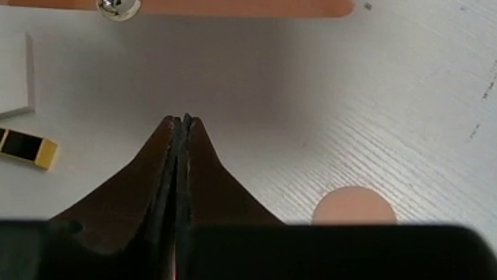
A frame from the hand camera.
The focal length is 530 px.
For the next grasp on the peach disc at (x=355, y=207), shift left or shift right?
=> Right.
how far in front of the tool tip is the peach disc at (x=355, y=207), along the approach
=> About 8.4 centimeters.
